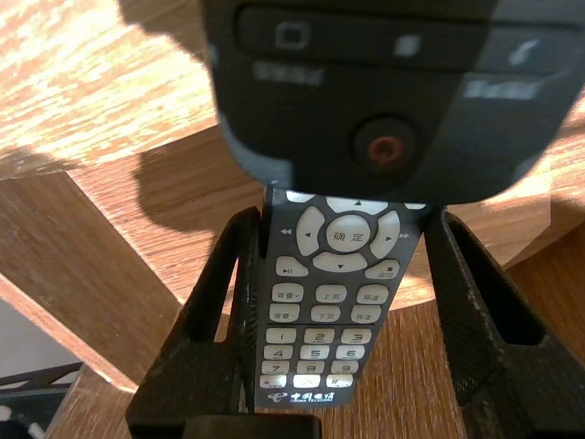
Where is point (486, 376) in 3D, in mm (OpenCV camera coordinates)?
(34, 28, 68)

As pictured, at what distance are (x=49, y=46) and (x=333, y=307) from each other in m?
0.093

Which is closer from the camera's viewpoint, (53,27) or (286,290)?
(53,27)

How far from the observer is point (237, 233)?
10.3cm

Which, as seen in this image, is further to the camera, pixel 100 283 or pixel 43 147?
pixel 100 283

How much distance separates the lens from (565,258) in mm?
202

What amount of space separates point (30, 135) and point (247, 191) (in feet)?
0.423

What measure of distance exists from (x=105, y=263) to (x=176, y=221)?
4.5 cm

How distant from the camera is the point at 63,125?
0.244 ft

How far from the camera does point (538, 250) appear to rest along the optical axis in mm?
216

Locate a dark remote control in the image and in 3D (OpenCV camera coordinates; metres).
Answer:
(325,292), at (0.010, 0.021, 0.114)

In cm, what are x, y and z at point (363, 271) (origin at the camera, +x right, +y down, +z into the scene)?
(2.0, 1.5, 11.1)

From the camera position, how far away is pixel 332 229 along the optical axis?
0.101 metres

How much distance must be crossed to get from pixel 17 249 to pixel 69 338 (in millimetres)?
49

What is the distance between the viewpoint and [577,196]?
0.193m

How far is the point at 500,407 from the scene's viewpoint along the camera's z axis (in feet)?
0.205

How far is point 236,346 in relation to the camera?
0.071 meters
